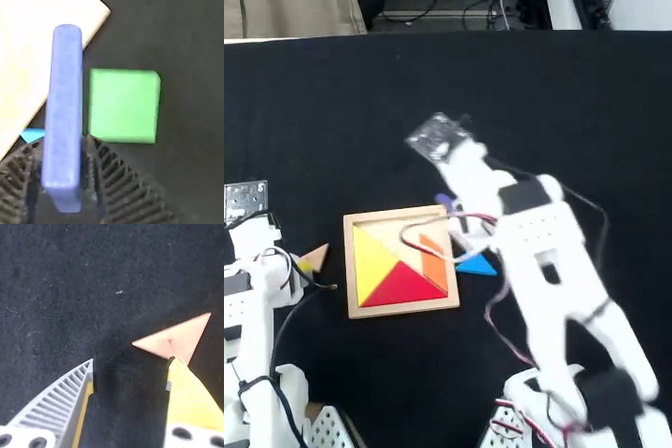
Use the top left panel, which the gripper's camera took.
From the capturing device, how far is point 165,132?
0.211 metres

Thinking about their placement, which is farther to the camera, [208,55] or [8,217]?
[208,55]

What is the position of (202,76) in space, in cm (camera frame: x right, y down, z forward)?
(5.2, -2.1, 20.8)

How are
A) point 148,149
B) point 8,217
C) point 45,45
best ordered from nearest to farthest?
point 8,217 → point 45,45 → point 148,149

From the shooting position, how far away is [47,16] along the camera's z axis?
0.181 m

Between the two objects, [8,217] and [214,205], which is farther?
[214,205]

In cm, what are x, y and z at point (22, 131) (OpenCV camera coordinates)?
(-4.8, 1.1, 18.9)

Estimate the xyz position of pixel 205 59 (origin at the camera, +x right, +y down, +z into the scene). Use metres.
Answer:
(0.053, -0.030, 0.206)

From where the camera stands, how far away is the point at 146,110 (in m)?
0.195

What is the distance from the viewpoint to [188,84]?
0.680 ft

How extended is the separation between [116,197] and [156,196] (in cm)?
1.1

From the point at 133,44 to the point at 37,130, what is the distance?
0.233 ft

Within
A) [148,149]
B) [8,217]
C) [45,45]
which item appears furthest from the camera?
[148,149]

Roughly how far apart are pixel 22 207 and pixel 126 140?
115 mm

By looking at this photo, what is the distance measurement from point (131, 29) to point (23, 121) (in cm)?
7.7

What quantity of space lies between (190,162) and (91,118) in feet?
0.228

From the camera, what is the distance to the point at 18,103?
0.184 metres

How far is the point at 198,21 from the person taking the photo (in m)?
0.201

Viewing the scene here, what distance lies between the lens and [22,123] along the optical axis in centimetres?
18.6

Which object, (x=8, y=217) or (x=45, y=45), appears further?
(x=45, y=45)

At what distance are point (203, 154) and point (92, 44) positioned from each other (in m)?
0.094

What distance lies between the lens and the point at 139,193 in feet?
0.328

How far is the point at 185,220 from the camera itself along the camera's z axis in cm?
9.3
